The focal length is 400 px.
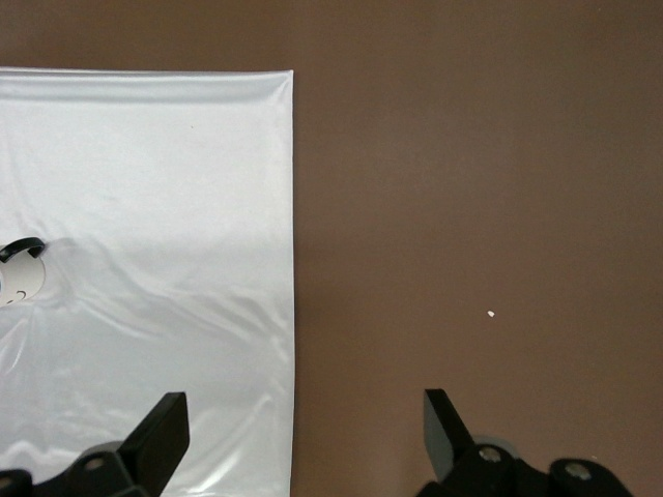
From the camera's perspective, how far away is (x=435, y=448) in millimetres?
134

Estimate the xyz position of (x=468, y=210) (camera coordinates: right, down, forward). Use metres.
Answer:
(0.201, -0.059, 0.598)

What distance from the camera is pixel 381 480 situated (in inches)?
25.77

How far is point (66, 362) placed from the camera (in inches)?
25.25

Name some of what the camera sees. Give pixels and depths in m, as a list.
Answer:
- mug (21, 279): 0.584 m

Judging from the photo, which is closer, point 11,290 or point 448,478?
point 448,478

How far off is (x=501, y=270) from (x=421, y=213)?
0.15 metres

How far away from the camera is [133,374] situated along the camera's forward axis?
0.64 meters

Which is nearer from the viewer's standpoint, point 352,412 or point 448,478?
point 448,478

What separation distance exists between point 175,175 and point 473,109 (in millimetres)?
452

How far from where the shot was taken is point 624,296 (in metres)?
0.61

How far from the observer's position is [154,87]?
58.6 centimetres

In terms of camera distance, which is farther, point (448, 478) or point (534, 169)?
point (534, 169)

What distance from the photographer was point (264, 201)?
23.68 inches

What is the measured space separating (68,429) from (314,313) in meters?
0.45

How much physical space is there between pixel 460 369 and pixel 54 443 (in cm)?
67.6

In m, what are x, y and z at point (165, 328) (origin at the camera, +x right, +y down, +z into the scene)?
(-0.266, 0.124, 0.629)

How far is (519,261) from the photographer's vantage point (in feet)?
1.99
